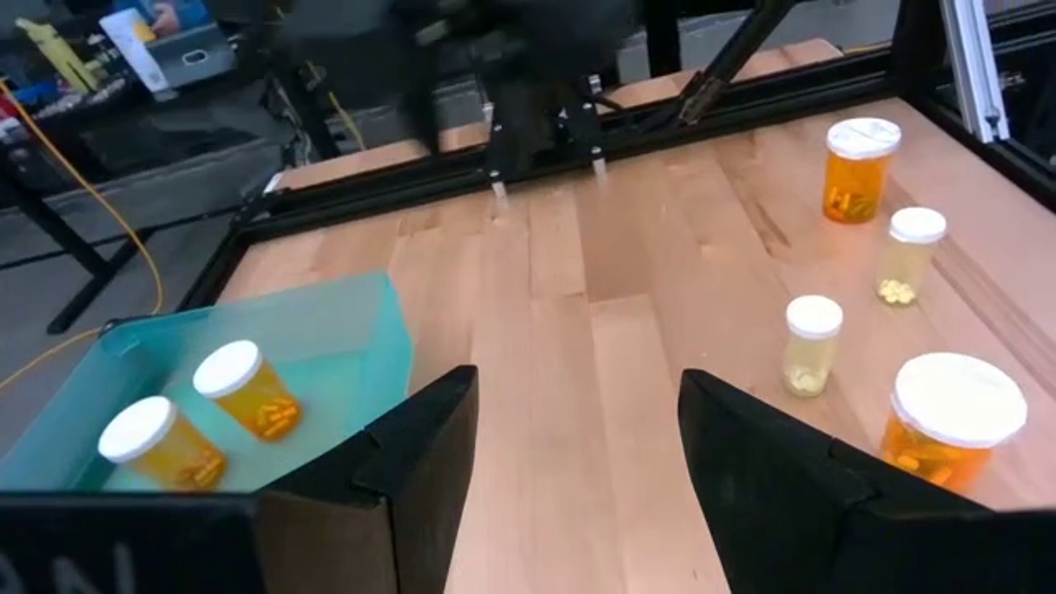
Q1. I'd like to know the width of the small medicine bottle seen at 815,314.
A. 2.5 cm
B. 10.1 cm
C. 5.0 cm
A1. A

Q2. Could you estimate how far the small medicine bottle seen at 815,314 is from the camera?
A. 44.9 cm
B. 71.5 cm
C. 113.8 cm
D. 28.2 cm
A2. D

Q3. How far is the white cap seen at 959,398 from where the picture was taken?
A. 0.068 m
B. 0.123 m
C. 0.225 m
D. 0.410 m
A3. C

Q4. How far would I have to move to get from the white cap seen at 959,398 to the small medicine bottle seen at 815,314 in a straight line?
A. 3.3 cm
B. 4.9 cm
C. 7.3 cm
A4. C

